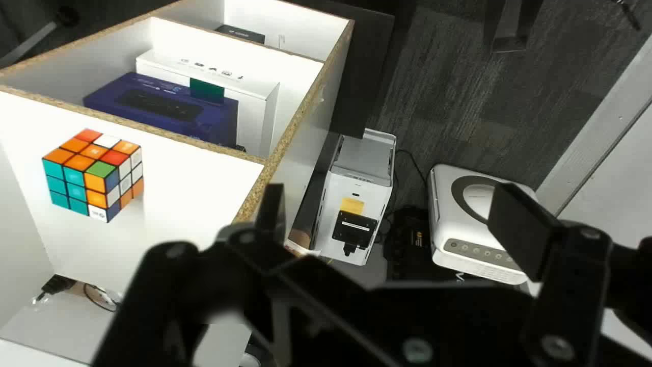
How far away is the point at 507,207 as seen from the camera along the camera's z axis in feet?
0.49

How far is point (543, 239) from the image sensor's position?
0.413 ft

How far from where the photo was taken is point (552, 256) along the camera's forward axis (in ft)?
0.32

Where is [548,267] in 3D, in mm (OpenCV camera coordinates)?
(55, 21, 93)

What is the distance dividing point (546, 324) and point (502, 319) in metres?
0.01

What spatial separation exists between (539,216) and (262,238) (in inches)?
3.70

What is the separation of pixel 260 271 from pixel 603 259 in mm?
93

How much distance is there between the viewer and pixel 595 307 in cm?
7.9

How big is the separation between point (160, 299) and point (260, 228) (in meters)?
0.04

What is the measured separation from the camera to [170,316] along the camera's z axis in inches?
3.20

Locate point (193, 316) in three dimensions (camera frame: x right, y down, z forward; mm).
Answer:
(-34, 33, 95)

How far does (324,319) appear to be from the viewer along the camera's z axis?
80 mm

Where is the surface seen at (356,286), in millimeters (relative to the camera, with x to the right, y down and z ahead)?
(7, 23, 84)

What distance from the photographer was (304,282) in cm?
8.6

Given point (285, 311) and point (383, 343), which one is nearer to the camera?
point (383, 343)

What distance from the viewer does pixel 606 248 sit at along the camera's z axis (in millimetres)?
110

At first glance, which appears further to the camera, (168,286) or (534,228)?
(534,228)

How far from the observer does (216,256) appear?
0.11 metres

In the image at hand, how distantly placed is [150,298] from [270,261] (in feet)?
0.10

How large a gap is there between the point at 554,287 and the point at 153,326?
89 mm
